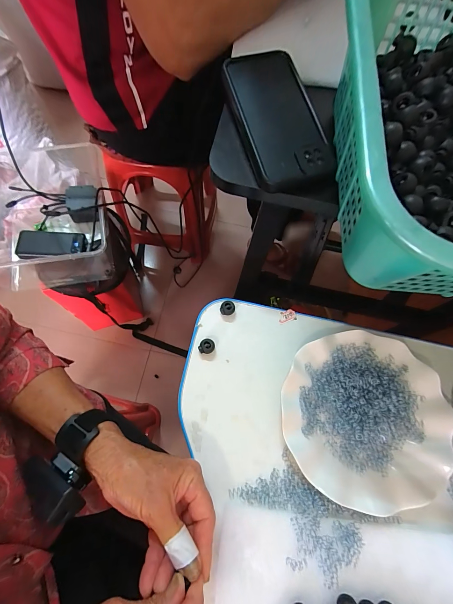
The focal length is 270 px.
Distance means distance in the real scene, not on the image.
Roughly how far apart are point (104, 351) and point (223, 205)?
77.2 centimetres

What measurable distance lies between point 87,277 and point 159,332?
378mm

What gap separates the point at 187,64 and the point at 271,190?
211 millimetres

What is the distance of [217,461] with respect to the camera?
0.894ft

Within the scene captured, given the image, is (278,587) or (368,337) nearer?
(278,587)

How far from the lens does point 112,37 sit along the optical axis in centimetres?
52.7

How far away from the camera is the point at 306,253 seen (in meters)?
0.47

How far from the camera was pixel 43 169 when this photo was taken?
1117 mm

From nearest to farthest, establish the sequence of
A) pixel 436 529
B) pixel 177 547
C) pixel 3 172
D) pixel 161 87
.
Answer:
pixel 177 547 < pixel 436 529 < pixel 161 87 < pixel 3 172

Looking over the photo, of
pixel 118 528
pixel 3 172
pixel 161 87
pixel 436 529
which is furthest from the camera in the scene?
pixel 3 172

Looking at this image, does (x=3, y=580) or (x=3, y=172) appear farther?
(x=3, y=172)

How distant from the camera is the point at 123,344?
0.96m

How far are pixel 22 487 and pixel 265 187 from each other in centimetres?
39.1

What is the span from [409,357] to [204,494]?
10.71 inches

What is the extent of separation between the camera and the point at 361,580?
0.23 meters

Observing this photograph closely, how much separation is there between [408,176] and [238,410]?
263mm

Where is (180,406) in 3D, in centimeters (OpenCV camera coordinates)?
(-5.4, 12.6, 29.7)

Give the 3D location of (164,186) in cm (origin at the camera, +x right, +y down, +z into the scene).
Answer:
(-27.7, -47.3, 124.0)

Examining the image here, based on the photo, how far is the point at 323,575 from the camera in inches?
9.12

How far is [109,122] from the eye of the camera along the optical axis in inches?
23.57

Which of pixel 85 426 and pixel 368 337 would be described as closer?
pixel 85 426

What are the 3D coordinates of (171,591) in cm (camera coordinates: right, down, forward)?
(-4.4, 23.0, 18.1)

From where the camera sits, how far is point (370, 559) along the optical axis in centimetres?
24.1
